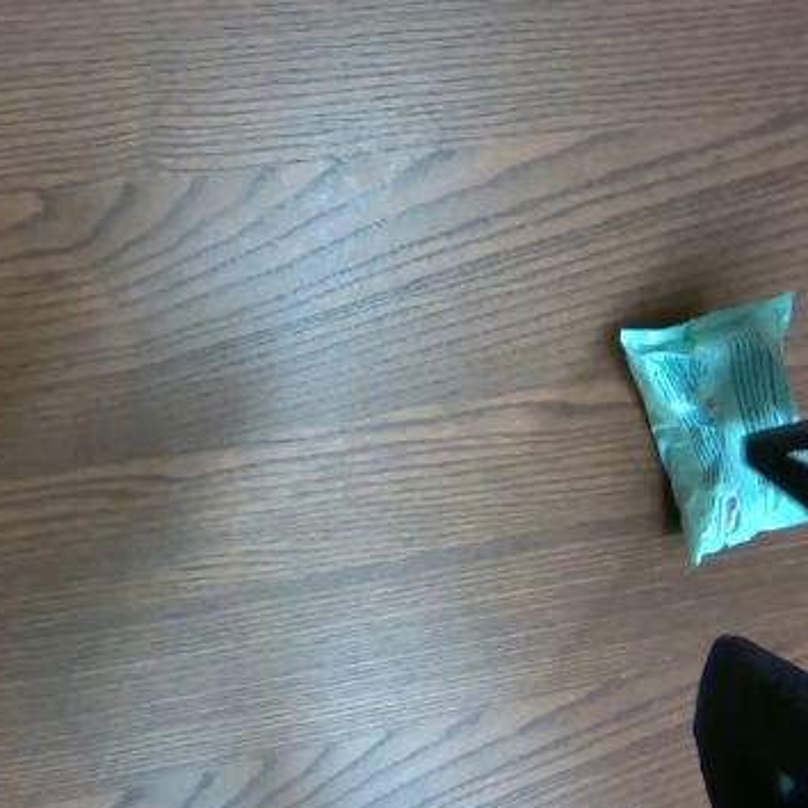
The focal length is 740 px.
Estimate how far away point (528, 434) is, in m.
0.369
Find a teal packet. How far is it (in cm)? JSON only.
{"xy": [704, 364], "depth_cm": 36.5}
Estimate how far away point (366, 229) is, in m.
0.342
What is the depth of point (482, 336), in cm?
35.8
